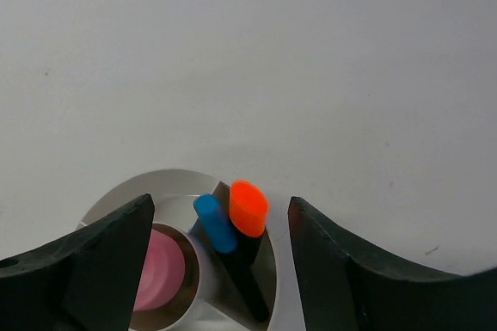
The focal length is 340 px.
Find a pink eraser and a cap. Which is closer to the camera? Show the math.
Pink eraser: pixel (162, 276), depth ≈ 16.1 cm
Cap: pixel (248, 207), depth ≈ 18.7 cm
Compare the depths: 16.1 < 18.7
Closer to the camera: pink eraser
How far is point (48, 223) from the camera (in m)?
0.34
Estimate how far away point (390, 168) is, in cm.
31.2
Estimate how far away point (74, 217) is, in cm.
33.9
